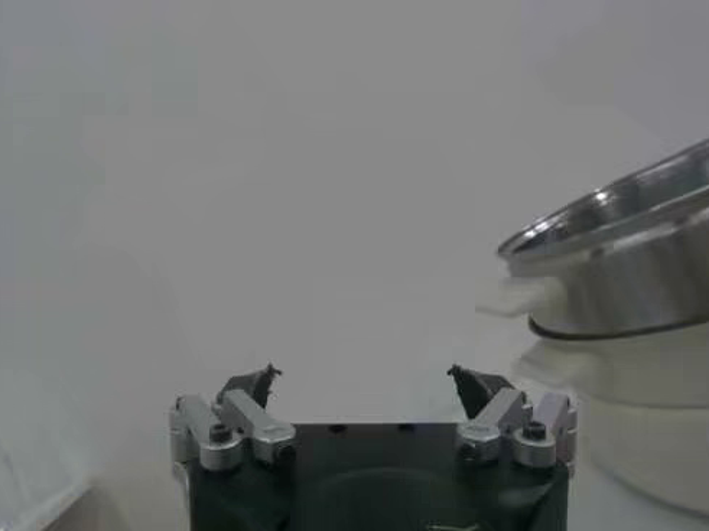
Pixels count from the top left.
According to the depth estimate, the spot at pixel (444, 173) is 0.683 m from the camera.
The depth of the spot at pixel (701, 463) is 0.309 m.
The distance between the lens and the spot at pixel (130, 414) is 0.646 m.
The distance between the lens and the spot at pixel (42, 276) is 0.614 m.
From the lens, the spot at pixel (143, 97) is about 0.614 m away.
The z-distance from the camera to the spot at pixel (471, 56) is 0.685 m.
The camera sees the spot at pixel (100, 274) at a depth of 0.625 m.
